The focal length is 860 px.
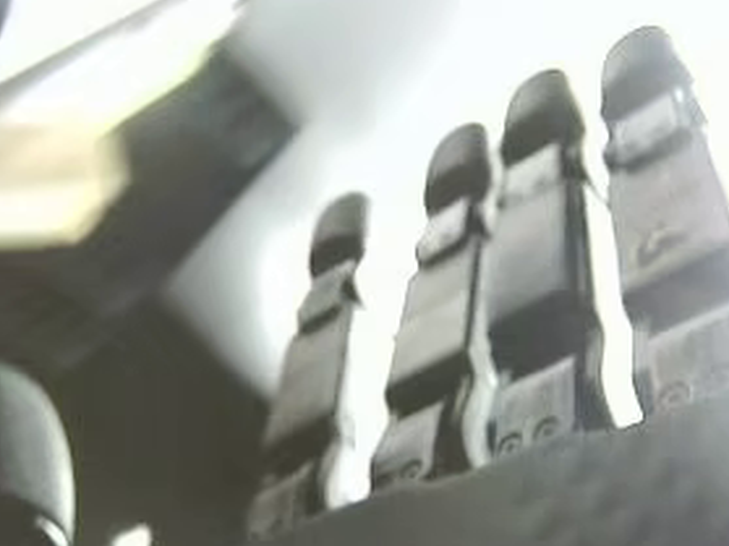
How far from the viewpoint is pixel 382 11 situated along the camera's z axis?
0.533m

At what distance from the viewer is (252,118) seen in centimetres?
60.2

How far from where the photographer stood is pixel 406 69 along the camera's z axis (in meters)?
0.544

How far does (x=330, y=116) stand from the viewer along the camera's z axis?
0.591 meters

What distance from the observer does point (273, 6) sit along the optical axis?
57.1 cm
